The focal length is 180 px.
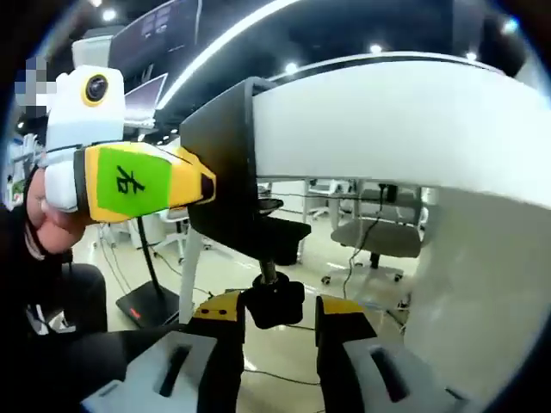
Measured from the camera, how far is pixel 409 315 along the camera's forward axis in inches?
26.29

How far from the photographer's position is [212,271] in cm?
125.8

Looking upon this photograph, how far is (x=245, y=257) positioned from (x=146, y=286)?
878 mm

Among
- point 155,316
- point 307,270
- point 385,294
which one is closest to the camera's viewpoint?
point 155,316

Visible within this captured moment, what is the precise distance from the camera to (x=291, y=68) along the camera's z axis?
274.6 centimetres

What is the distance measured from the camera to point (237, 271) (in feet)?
4.216

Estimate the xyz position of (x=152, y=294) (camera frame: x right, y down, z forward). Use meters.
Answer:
(-0.757, 0.506, 0.759)

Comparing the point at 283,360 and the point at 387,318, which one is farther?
the point at 387,318

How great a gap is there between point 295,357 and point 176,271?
1.069m

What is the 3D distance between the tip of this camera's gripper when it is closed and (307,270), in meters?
1.262

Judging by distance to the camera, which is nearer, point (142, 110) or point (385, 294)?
point (142, 110)

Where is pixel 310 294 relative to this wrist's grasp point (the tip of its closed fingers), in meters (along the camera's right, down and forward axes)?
(0.152, 0.478, 0.886)

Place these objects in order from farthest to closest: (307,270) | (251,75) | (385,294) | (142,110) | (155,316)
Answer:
(251,75)
(307,270)
(385,294)
(155,316)
(142,110)

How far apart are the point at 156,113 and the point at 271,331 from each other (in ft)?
19.290

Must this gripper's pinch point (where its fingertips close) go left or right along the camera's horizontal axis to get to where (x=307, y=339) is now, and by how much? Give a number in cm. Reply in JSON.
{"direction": "right", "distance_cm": 9.9}

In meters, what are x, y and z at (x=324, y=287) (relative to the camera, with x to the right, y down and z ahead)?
(0.262, 0.521, 1.076)

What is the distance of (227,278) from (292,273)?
0.470 meters

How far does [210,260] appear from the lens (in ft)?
4.701

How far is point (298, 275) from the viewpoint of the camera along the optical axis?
1233mm

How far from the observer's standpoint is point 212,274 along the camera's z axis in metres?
1.223

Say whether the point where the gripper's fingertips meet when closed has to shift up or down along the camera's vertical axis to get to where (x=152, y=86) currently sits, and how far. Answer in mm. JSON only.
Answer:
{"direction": "up", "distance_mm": 565}

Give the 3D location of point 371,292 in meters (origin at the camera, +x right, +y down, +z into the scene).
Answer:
(0.552, 0.539, 0.959)

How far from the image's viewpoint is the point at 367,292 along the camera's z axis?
97.0cm

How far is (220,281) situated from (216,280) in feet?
0.107

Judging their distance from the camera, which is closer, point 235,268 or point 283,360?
point 283,360

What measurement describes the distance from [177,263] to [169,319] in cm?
73.3

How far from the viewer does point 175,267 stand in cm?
121.9
